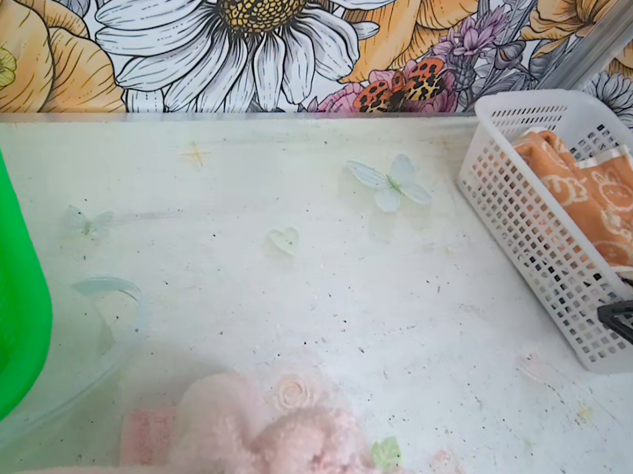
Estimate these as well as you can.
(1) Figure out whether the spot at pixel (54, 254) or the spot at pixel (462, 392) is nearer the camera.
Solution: the spot at pixel (54, 254)
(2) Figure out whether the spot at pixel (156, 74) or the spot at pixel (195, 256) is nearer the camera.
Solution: the spot at pixel (195, 256)
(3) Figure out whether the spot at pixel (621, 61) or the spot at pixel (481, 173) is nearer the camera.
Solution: the spot at pixel (481, 173)
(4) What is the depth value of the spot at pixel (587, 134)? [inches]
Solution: 28 inches
